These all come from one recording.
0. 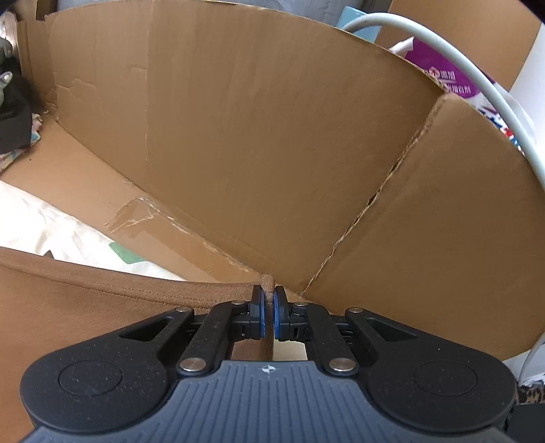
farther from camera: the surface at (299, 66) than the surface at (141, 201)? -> no
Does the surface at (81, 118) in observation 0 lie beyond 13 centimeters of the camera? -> yes
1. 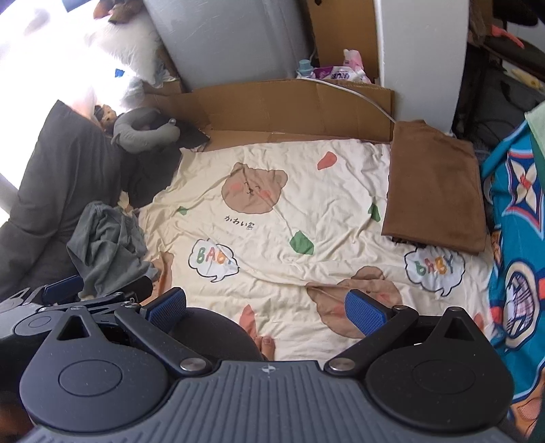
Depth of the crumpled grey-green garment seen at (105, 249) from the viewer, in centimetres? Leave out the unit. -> 68.0
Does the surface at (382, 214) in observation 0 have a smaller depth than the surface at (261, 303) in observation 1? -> yes
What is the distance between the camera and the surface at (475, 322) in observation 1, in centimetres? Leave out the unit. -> 41.3
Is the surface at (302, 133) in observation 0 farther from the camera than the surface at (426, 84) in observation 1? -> no
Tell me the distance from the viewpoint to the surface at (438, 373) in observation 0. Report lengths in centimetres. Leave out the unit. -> 4.6
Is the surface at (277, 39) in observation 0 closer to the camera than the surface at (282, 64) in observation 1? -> yes
